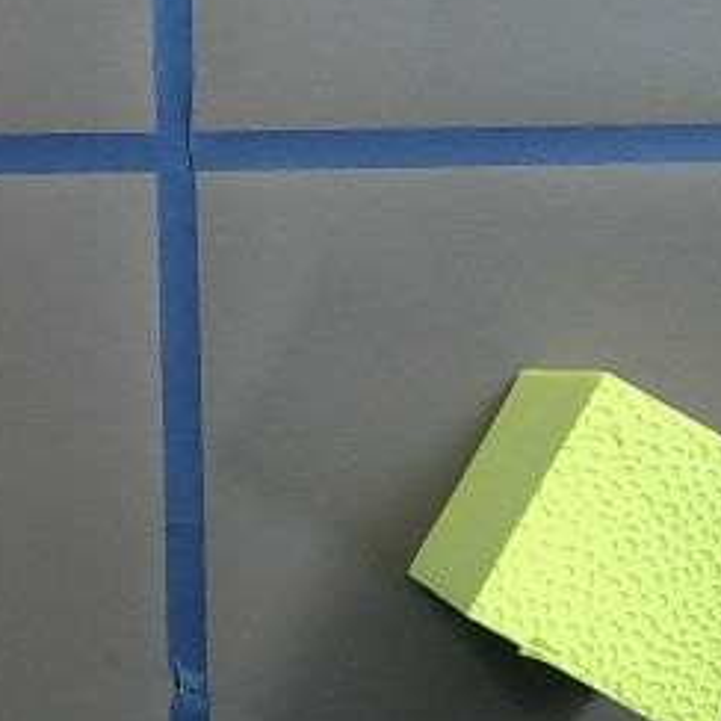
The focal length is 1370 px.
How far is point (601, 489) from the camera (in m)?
0.290
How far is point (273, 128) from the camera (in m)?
0.346
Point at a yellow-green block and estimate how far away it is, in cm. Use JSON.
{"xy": [633, 559], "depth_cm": 29.0}
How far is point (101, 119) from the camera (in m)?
0.343
